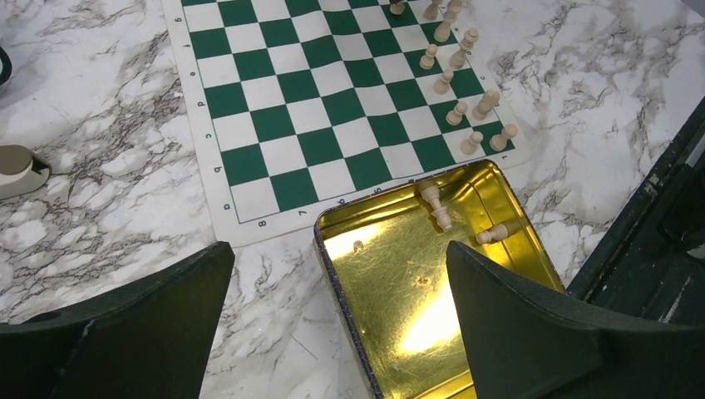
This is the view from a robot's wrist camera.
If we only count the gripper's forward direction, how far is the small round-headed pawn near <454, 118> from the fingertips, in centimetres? Approximately 23.2 centimetres.
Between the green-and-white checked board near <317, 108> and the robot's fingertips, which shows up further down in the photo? In the photo, the robot's fingertips appear further down.
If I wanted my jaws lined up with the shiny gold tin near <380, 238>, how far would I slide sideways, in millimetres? That's 30 millimetres right.
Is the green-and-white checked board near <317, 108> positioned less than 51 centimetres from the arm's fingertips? yes
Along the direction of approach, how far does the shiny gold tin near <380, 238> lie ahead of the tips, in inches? Approx. 4.1 inches.
